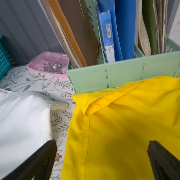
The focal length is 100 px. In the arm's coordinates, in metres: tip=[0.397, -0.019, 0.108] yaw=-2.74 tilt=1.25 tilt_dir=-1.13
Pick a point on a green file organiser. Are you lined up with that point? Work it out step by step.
Green file organiser: at (135, 71)
Spot straight below the gripper: (110, 167)
Gap right in the image ≈ 0.062 m
Gap up in the image ≈ 0.150 m
Image right, in the arm's axes = (cos(yaw), sin(yaw)) = (cos(-2.74), sin(-2.74)) = (-0.920, -0.391)
Image up, in the arm's axes = (-sin(yaw), cos(yaw)) = (0.391, -0.920)
Move = gap right × image right + gap up × image up = 0.062 × (-0.920, -0.391) + 0.150 × (0.391, -0.920) = (0.002, -0.162) m
New position = tip + move = (0.397, -0.019) + (0.002, -0.162) = (0.399, -0.181) m
Distance to move = √(0.002² + (-0.162)²) = 0.162 m
Lined up (within 0.02 m)? 0.162 ≥ 0.02, so no
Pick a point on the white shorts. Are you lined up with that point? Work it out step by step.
White shorts: at (2, 121)
Spot straight below the gripper: (110, 167)
Gap right in the image ≈ -0.266 m
Gap up in the image ≈ 0.088 m
Image right, in the arm's axes = (cos(yaw), sin(yaw)) = (cos(-2.74), sin(-2.74)) = (-0.920, -0.391)
Image up, in the arm's axes = (-sin(yaw), cos(yaw)) = (0.391, -0.920)
Move = gap right × image right + gap up × image up = -0.266 × (-0.920, -0.391) + 0.088 × (0.391, -0.920) = (0.279, 0.023) m
New position = tip + move = (0.397, -0.019) + (0.279, 0.023) = (0.676, 0.004) m
Distance to move = √(0.279² + 0.023²) = 0.280 m
Lined up (within 0.02 m)? 0.280 ≥ 0.02, so no
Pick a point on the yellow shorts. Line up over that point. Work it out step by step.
Yellow shorts: at (135, 116)
Spot straight below the gripper: (110, 167)
Gap right in the image ≈ 0.055 m
Gap up in the image ≈ 0.080 m
Image right, in the arm's axes = (cos(yaw), sin(yaw)) = (cos(-2.74), sin(-2.74)) = (-0.920, -0.391)
Image up, in the arm's axes = (-sin(yaw), cos(yaw)) = (0.391, -0.920)
Move = gap right × image right + gap up × image up = 0.055 × (-0.920, -0.391) + 0.080 × (0.391, -0.920) = (-0.019, -0.095) m
New position = tip + move = (0.397, -0.019) + (-0.019, -0.095) = (0.378, -0.114) m
Distance to move = √((-0.019)² + (-0.095)²) = 0.097 m
Lined up already (within 0.02 m)? 0.097 ≥ 0.02, so no
